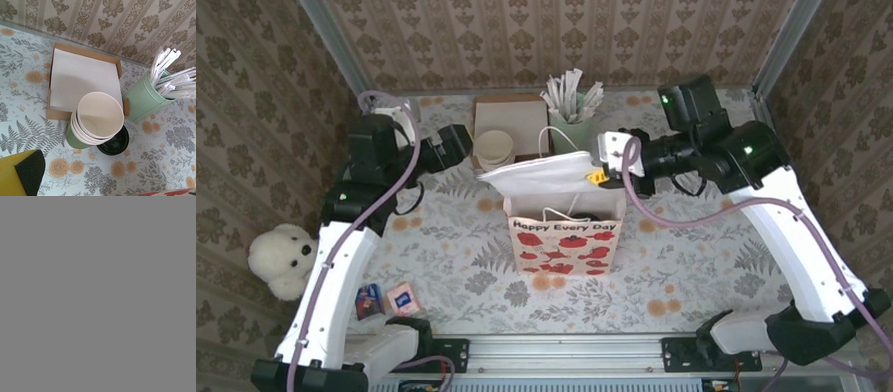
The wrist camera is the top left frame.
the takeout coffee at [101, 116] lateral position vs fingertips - left 4.1 centimeters
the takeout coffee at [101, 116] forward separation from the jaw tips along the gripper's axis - 23.0 centimeters
